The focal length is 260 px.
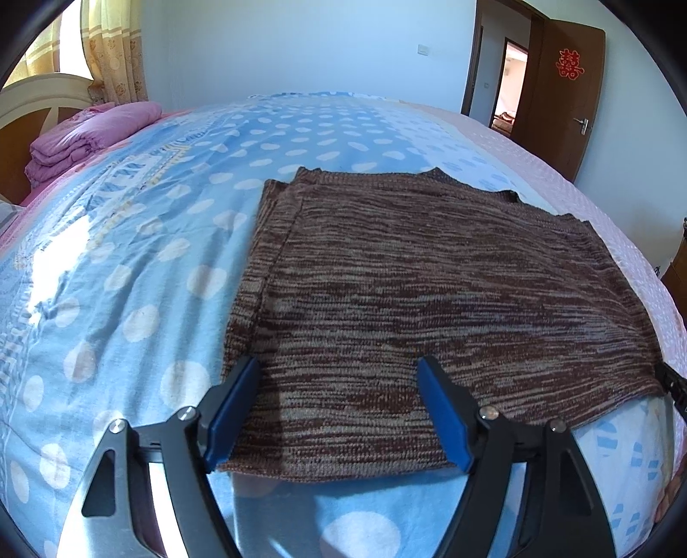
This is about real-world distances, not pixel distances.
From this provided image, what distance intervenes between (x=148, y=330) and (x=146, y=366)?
0.025m

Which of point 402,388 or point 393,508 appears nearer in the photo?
point 393,508

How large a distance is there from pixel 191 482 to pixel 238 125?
0.583 metres

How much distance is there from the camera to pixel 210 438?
6.0 cm

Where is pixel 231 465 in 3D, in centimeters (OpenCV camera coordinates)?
(-4.0, 6.6, 7.9)

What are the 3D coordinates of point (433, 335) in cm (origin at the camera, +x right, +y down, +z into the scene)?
(5.0, 2.2, 12.8)

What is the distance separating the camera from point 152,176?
27.6 cm

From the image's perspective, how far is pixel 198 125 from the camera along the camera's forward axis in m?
0.482

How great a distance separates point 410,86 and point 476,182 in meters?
1.983

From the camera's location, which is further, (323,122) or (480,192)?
(323,122)

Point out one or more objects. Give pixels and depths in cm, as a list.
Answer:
- bed [129,266]: 16.0 cm

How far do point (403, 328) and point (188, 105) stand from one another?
2345 millimetres

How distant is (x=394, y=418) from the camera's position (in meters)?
0.100

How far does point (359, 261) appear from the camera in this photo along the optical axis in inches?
6.10

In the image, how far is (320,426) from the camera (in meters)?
0.097

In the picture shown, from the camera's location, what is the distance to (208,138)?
0.382 m

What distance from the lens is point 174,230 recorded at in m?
0.195

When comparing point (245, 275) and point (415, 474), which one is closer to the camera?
point (415, 474)
